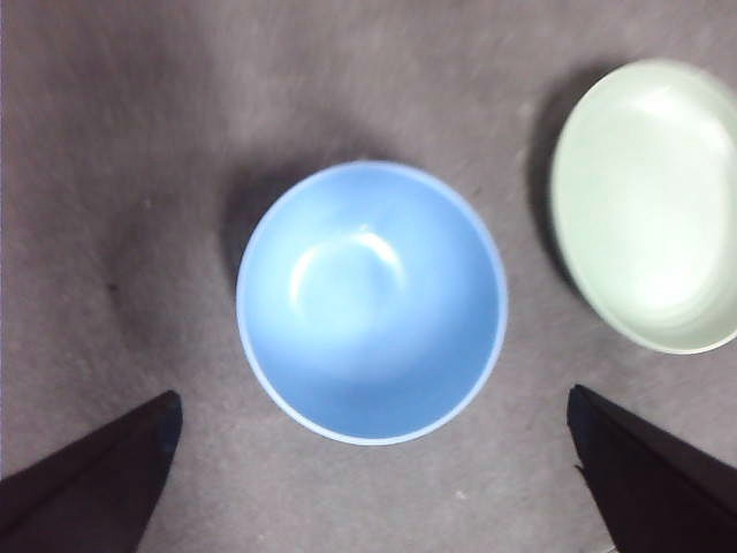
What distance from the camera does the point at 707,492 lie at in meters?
0.077

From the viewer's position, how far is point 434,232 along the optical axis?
29.2 cm

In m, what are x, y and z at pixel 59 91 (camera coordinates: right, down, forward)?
(-0.162, -0.095, 0.268)

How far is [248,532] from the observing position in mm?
280

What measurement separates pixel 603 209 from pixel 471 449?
186 mm

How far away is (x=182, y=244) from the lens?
28.1 cm

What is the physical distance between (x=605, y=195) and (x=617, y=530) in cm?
30.2

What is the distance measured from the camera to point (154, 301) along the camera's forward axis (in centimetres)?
27.4

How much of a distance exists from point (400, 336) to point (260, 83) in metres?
0.166

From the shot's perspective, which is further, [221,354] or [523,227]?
[523,227]

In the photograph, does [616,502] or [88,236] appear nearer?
[616,502]

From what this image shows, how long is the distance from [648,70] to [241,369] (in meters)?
0.330

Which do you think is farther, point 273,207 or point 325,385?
point 325,385

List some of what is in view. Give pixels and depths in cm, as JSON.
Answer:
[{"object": "bowl", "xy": [371, 300], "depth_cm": 30.6}, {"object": "plate", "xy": [651, 202], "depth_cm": 37.5}]

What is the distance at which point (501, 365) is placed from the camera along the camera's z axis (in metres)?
0.335

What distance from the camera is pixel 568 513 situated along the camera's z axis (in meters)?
0.341

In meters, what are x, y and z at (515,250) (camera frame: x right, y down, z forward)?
(0.091, -0.017, 0.344)

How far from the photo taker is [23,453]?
0.250m
